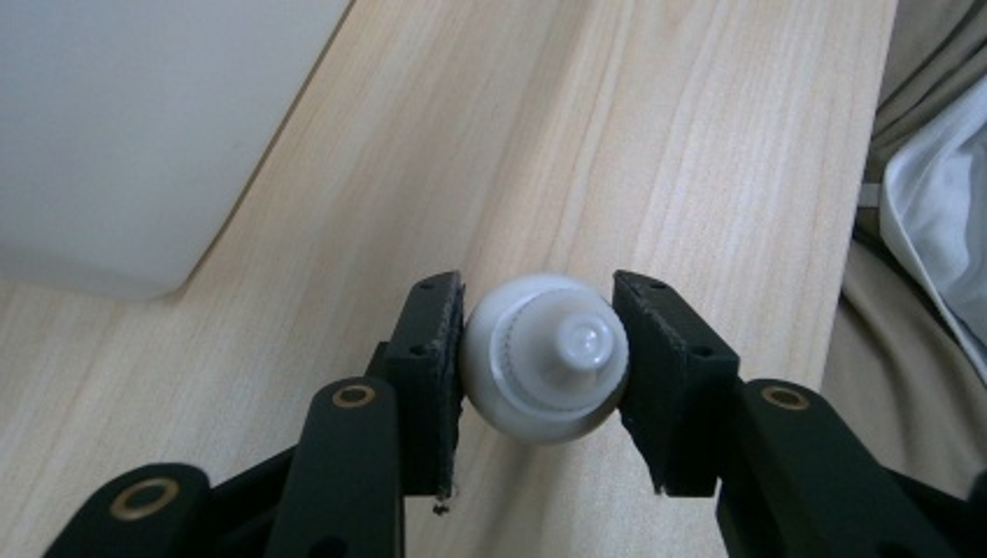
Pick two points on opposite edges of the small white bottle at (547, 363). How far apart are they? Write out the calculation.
Actual size ≈ 2.9 cm
Edge pixels: (547, 275), (547, 442)
Size in pixels = 442 − 275 = 167 px
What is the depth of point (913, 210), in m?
0.229
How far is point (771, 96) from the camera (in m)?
0.160
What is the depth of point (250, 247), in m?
0.143
